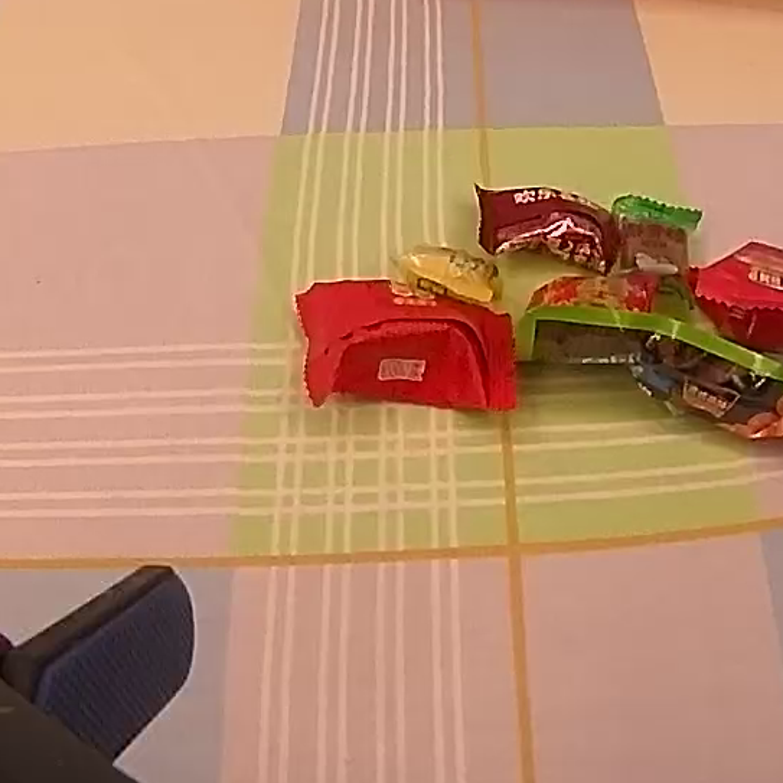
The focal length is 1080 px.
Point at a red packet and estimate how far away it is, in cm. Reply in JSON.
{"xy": [374, 338], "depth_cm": 30.3}
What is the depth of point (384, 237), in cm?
36.3
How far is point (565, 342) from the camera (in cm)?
30.6
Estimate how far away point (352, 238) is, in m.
0.362
